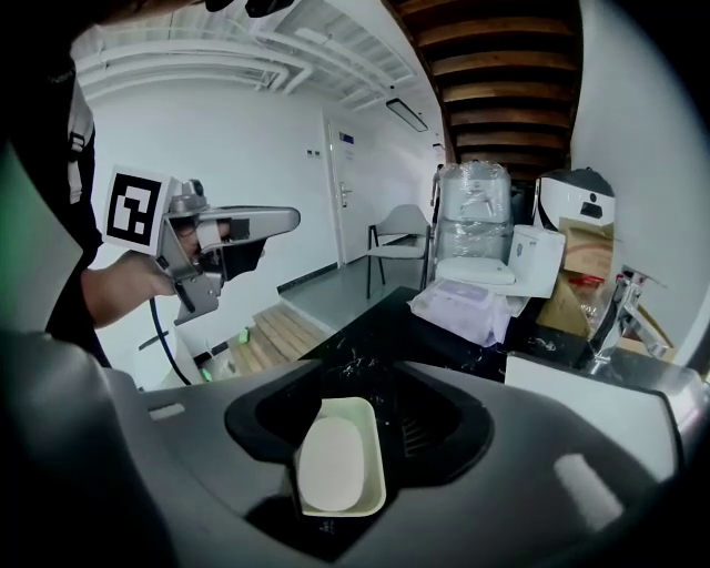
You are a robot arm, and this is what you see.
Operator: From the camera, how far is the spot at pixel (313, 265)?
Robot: About 2.12m
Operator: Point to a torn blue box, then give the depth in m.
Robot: No torn blue box in this image
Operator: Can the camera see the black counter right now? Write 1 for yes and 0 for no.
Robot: 1
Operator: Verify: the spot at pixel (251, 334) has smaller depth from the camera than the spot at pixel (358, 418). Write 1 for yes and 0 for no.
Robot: 0
